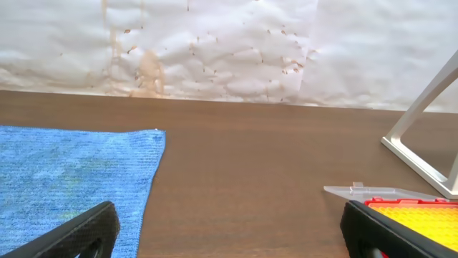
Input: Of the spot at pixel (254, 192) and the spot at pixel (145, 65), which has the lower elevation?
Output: The spot at pixel (254, 192).
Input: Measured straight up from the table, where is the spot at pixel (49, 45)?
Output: 11.5 cm.
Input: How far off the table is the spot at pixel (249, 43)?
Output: 15.0 cm.
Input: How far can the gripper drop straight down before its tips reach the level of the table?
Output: 17.1 cm.
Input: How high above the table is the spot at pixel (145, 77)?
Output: 5.1 cm.
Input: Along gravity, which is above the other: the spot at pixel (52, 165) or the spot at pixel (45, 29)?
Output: The spot at pixel (45, 29).
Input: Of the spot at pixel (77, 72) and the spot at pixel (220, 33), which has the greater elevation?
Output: The spot at pixel (220, 33).
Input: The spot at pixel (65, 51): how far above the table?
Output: 10.5 cm.
